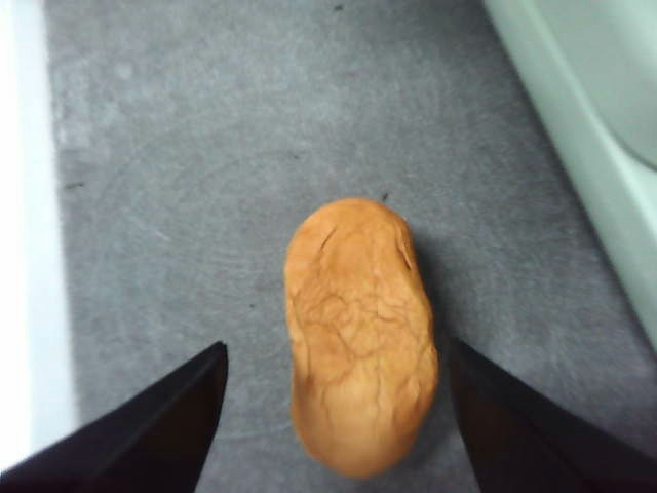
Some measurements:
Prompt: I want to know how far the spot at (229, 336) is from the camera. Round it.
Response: Approx. 0.19 meters

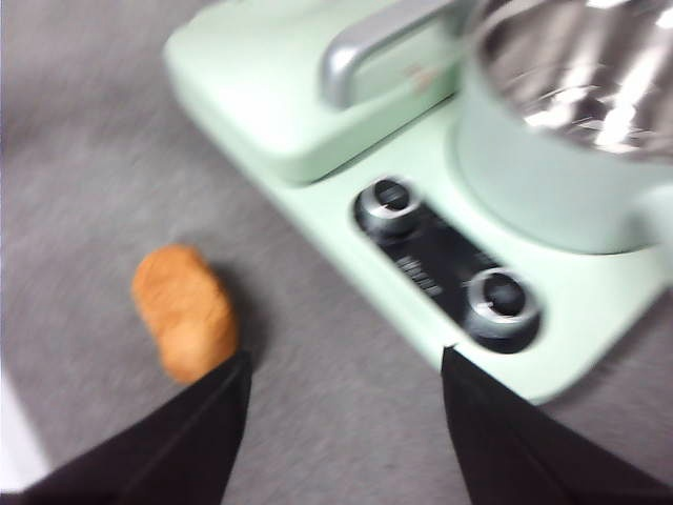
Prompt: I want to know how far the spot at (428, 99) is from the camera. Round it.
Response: Approx. 0.33 meters

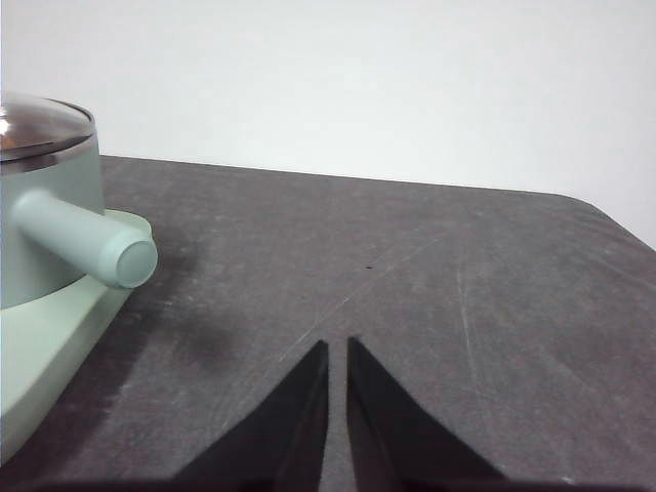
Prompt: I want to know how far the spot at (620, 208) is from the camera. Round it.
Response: Approx. 0.74 meters

